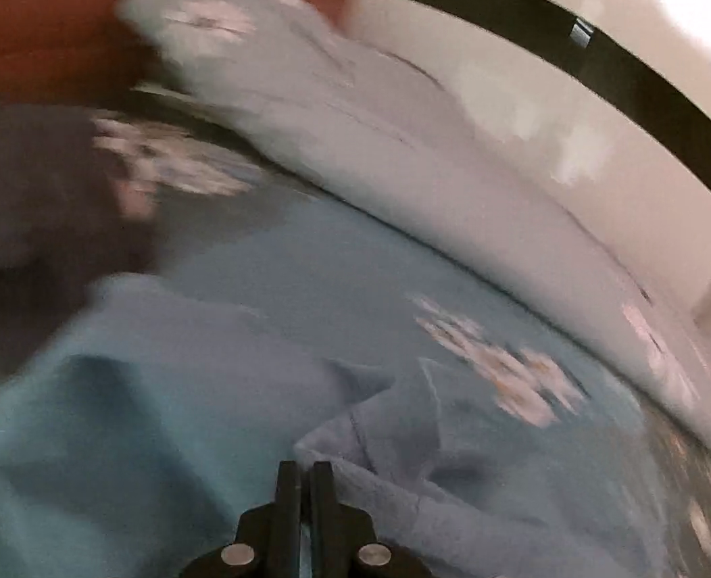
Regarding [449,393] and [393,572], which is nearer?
[393,572]

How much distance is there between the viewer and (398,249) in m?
0.54

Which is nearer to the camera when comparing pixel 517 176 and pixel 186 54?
pixel 186 54

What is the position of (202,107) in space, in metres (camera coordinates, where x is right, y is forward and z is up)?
(-0.232, 0.595, 0.305)

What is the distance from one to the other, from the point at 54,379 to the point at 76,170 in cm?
17.5

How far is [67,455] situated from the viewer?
0.16m

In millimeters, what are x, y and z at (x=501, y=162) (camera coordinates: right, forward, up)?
(509, 1336, 449)

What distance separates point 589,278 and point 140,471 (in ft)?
2.37

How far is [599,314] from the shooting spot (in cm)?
54.2

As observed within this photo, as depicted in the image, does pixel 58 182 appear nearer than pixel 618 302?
Yes

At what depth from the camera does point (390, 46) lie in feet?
5.21

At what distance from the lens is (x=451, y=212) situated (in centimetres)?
58.3

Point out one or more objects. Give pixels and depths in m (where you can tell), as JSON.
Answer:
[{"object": "blue garment", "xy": [434, 482]}, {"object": "dark garment", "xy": [21, 184], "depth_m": 0.212}]

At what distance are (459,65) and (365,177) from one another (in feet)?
4.33

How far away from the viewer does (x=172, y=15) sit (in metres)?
0.53

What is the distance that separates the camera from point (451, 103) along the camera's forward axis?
4.503 feet

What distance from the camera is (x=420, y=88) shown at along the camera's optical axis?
3.910 ft

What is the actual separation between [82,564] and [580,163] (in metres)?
1.88
